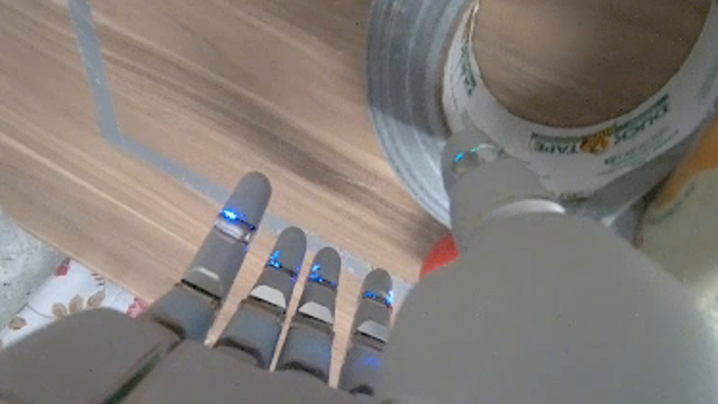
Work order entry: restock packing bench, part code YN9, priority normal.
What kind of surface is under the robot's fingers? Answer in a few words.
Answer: A wood-grain tabletop
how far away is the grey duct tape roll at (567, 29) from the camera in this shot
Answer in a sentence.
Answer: Seen from the camera, the grey duct tape roll at (567, 29) lies at a depth of 17.8 cm.
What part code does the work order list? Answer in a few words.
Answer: Part code YN9
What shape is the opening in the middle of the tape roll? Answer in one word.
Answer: Round
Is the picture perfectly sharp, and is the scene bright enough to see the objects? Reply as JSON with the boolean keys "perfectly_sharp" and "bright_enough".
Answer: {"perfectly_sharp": false, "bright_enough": true}
